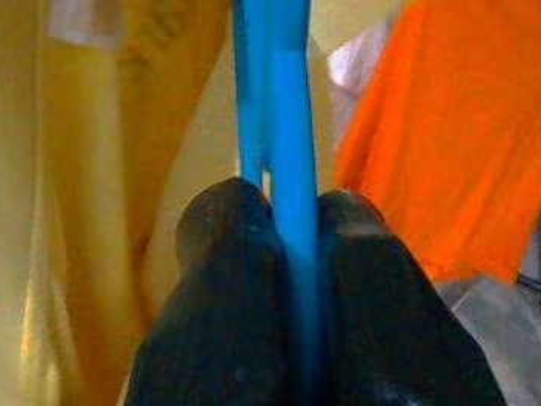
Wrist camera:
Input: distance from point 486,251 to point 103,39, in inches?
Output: roughly 28.9 in
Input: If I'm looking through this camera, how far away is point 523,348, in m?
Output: About 1.104 m from the camera.
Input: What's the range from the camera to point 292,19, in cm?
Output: About 8.4 cm.
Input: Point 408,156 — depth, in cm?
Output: Maybe 70.3 cm.
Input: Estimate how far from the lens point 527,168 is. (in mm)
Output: Close to 763 mm.
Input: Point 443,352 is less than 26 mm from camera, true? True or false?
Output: False
